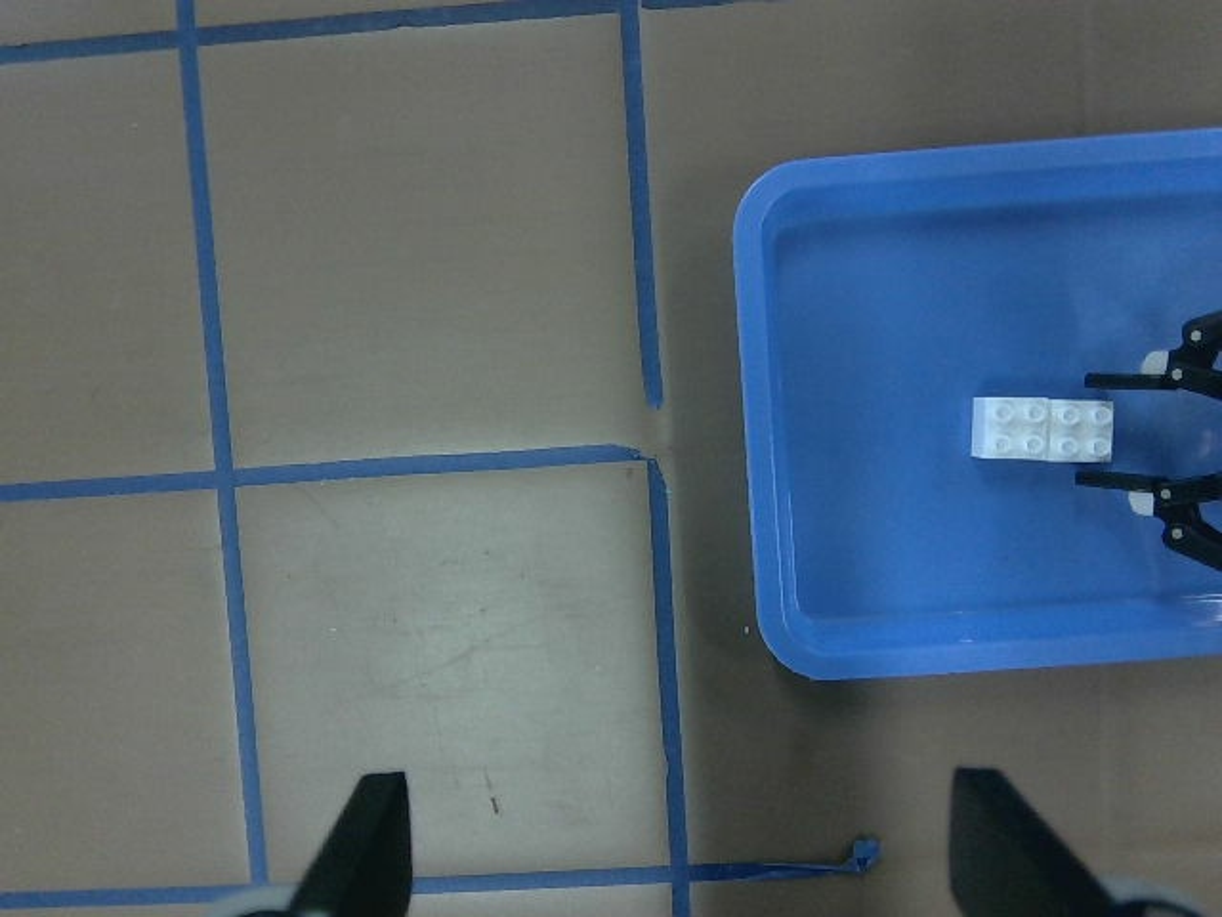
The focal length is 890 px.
What would you say the width of the white block seen at <1012, 428> is in millimeters? Format: JSON -> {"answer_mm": 32}
